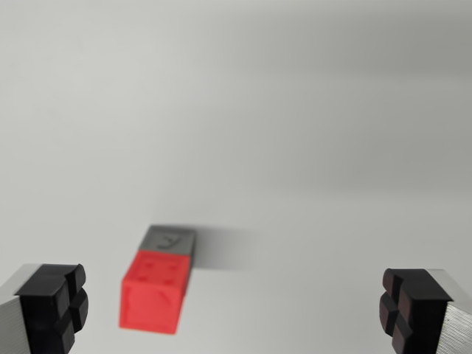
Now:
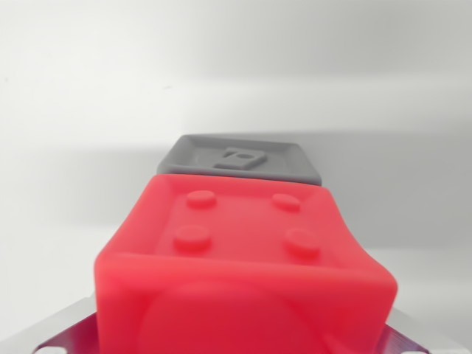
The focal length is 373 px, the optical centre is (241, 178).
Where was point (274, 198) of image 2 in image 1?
[169, 264]
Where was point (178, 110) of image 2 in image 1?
[148, 217]
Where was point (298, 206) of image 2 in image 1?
[174, 267]
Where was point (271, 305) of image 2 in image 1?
[158, 294]
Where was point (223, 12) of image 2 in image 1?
[165, 186]
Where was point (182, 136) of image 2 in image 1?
[150, 225]
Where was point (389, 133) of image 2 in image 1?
[230, 228]
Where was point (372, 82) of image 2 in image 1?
[221, 210]
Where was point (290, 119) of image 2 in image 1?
[192, 221]
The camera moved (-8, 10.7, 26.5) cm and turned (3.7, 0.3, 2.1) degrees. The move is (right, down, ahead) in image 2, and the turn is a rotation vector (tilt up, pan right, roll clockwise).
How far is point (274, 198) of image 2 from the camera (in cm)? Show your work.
Match in image 1: (169, 264)
Lens distortion: small
Without the rotation = (169, 264) rotated by (-3.7, -0.3, -2.1) degrees = (169, 293)
Parallax in x = 169 − 274 = -105 px
Pixels from centre = 169 − 241 = -72 px
Depth = (focal length × move right − pixels from centre × move ahead) ÷ parallax = (373 × (-8) − (-72) × 26.5) ÷ (-105) = (-2984 − (-1908)) ÷ (-105) = -1076 ÷ (-105) = 10.2 cm
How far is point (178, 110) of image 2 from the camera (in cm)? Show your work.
Match in image 1: (148, 217)
Lens distortion: small
Without the rotation = (148, 217) rotated by (-3.7, -0.3, -2.1) degrees = (147, 245)
Parallax in y = 245 − 110 = 135 px
Pixels from centre = 245 − 178 = 67 px
Depth = (focal length × move down − pixels from centre × move ahead) ÷ parallax = (373 × 10.7 − 67 × 26.5) ÷ 135 = (3991.1 − 1775.5) ÷ 135 = 2215.6 ÷ 135 = 16.4 cm
